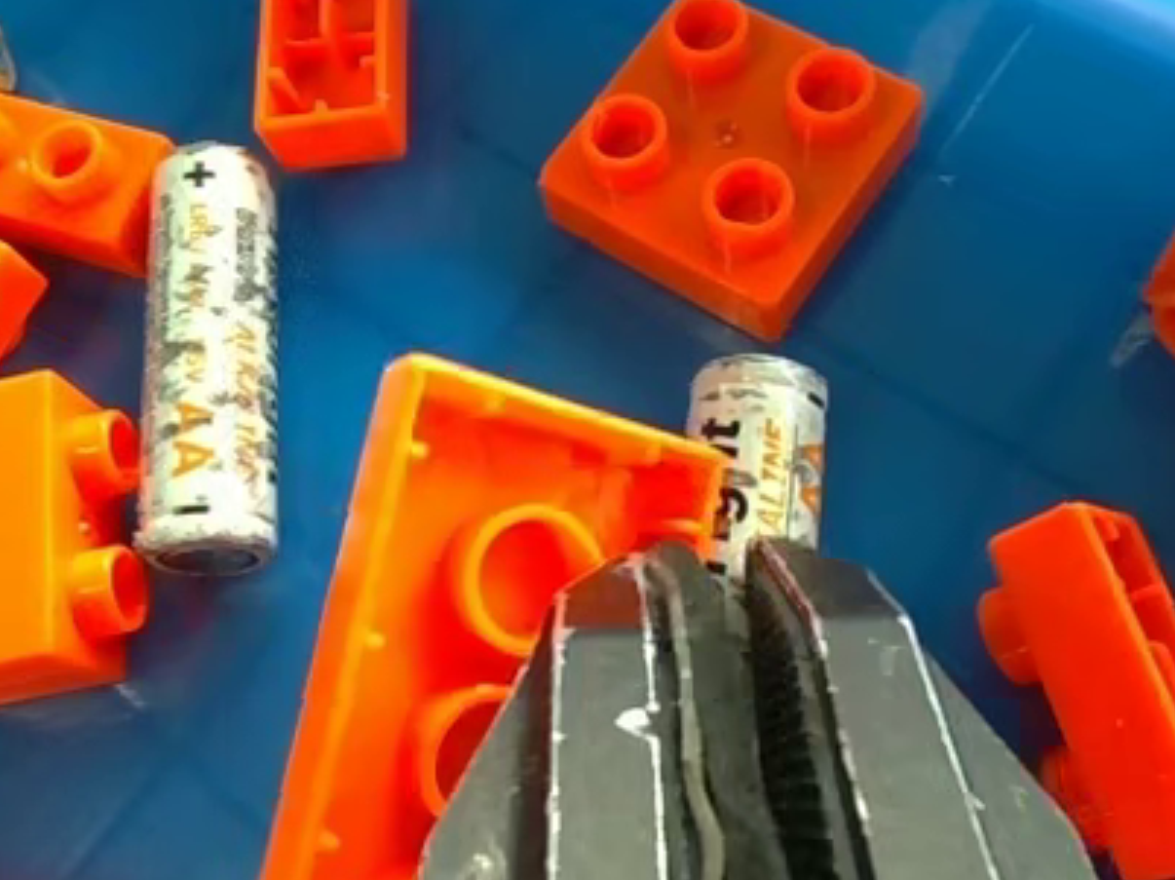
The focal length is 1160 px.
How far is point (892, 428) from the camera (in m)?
0.12
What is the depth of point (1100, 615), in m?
0.10
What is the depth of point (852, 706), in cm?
6.9
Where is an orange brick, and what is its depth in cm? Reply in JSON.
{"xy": [732, 156], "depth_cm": 12.3}
